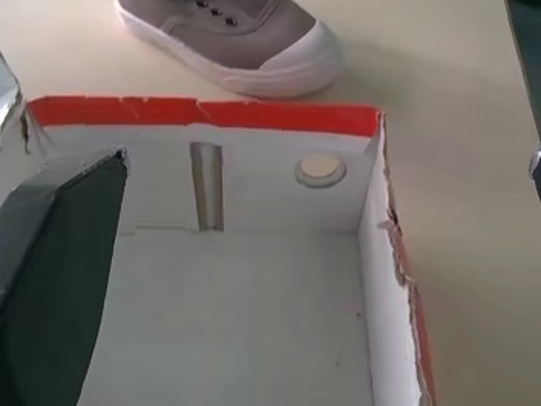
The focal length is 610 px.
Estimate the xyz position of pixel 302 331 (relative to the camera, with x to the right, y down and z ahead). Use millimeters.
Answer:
(13, 52, 252)

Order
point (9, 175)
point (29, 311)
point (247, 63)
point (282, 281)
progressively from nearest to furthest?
point (29, 311)
point (9, 175)
point (282, 281)
point (247, 63)

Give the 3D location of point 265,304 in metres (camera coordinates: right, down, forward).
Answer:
(-0.002, 0.042, 0.259)

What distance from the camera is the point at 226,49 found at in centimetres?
33.8

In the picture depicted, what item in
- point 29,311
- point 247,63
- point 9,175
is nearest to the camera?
point 29,311

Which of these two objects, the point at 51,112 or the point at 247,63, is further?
the point at 247,63

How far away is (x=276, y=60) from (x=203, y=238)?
0.370ft

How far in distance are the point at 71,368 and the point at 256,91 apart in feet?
0.89

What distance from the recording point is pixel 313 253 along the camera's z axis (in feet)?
0.90

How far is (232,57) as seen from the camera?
336 millimetres

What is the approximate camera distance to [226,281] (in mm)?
266

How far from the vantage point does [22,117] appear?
22.3 cm

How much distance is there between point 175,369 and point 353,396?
0.07 metres

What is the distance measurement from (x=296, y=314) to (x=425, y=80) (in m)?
0.17

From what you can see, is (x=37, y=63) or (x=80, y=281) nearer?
(x=80, y=281)

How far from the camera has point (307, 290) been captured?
26.3 cm

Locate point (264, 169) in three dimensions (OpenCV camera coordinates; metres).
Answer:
(-0.003, -0.014, 0.252)

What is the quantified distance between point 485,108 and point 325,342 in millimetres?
172

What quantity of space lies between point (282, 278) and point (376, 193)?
6.4 cm

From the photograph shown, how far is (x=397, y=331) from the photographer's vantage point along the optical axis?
19.0 centimetres

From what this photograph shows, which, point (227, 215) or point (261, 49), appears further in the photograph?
point (261, 49)

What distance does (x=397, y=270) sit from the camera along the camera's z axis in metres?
0.19

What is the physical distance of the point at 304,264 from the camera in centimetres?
27.1
